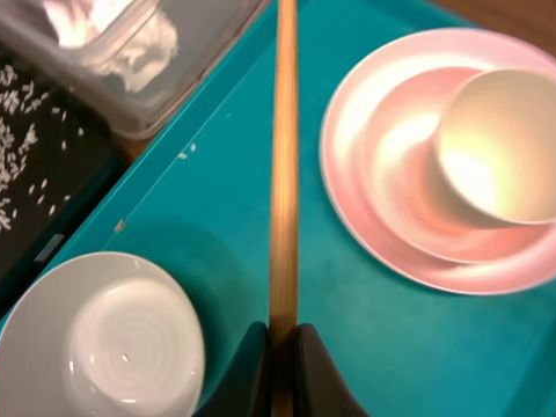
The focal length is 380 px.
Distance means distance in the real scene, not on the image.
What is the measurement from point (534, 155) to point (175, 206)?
0.220 m

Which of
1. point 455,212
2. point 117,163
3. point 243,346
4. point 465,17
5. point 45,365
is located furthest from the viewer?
point 465,17

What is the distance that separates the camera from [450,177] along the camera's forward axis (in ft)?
0.555

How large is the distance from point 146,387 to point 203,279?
7.5cm

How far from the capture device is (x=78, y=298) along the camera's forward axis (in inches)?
9.47

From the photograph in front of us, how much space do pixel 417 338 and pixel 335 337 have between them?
52 millimetres

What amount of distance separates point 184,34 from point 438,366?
1.003ft

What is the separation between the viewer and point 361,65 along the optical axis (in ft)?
0.864

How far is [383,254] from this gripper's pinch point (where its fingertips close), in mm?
149

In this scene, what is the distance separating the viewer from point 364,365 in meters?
0.235

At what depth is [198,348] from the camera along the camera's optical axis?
0.771ft

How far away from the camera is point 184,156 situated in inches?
11.09

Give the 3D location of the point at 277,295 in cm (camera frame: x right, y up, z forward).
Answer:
(0.0, -2.2, 9.3)

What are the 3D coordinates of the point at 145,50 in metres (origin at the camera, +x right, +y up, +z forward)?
(-0.099, 0.118, 0.279)

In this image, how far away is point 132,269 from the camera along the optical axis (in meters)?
0.232

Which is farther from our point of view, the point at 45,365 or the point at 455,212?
the point at 45,365

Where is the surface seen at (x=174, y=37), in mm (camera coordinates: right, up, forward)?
(-82, 135, 296)

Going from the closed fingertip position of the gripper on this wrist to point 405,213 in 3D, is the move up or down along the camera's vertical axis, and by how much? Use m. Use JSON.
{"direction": "up", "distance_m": 0.031}

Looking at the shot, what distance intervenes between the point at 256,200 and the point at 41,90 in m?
0.206

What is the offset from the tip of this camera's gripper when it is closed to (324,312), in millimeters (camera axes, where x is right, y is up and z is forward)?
(30, -33, 150)

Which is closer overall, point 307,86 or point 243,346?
point 243,346

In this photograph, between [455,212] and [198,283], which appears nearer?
[455,212]

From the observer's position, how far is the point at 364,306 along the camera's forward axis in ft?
0.798

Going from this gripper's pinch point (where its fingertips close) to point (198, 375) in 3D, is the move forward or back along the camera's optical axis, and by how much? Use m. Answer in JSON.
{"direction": "forward", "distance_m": 0.135}

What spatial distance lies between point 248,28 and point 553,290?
0.281 meters

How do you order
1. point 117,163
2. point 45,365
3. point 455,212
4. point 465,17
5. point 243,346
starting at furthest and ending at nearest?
point 465,17, point 117,163, point 45,365, point 455,212, point 243,346

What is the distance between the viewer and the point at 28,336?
22.2 cm
